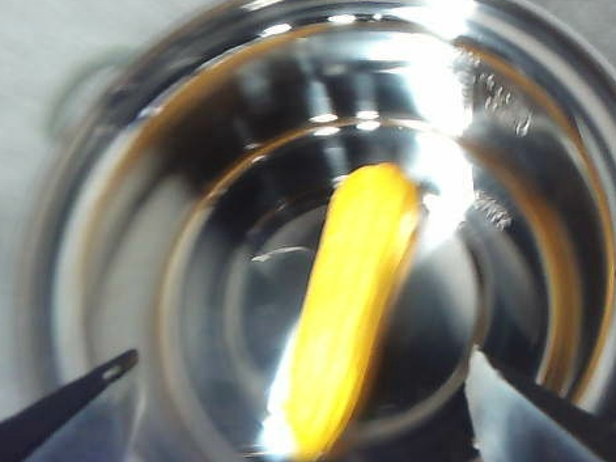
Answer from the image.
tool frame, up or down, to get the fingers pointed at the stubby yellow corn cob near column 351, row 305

For pointing at the stubby yellow corn cob near column 351, row 305, the required vertical shift in the gripper's frame is down.

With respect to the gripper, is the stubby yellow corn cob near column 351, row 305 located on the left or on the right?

That's right.

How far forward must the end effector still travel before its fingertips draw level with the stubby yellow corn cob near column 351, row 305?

The stubby yellow corn cob near column 351, row 305 is 0.104 m ahead.

